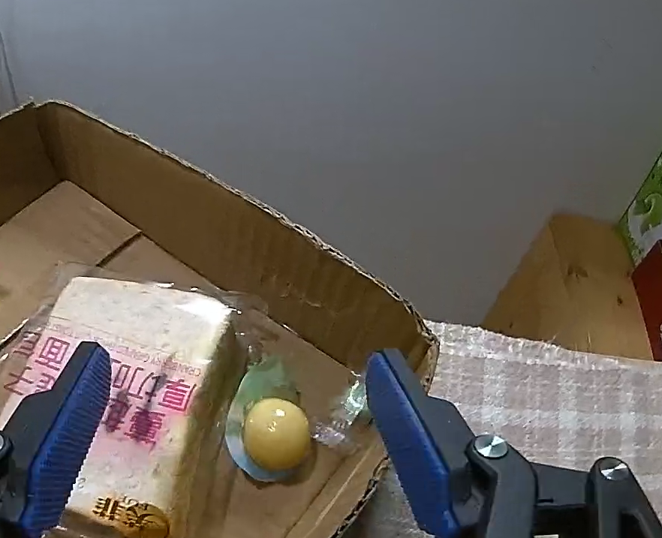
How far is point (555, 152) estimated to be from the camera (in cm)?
62.1

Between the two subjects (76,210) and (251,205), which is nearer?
(251,205)

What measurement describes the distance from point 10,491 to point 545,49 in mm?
640

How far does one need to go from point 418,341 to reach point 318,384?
0.058 meters

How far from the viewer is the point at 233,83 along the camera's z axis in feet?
1.923

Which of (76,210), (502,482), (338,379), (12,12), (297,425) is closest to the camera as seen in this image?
(502,482)

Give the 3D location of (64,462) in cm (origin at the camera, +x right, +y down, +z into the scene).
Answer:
(-5.0, 4.0, 7.4)

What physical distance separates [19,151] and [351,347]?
0.222 metres

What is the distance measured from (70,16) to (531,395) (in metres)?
0.685

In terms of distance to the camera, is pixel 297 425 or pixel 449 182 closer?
pixel 297 425

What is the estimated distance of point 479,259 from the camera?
2.651ft

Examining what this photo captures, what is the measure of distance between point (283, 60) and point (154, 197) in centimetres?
40.7

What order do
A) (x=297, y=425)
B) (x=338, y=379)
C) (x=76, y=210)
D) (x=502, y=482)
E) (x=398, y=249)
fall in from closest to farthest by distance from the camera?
(x=502, y=482) < (x=297, y=425) < (x=338, y=379) < (x=76, y=210) < (x=398, y=249)

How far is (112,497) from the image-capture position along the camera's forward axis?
127 mm

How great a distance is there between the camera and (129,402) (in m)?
0.153

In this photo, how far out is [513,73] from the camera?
536 mm

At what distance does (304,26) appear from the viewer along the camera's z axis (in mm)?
517

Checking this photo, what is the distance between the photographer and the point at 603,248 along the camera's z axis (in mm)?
676

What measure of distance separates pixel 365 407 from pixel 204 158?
58.2cm

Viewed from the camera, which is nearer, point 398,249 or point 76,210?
point 76,210

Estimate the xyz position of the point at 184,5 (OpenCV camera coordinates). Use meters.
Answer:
(-0.174, -0.336, 0.498)

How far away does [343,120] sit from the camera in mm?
619

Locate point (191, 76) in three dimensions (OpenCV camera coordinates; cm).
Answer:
(-18.6, -26.7, 58.1)
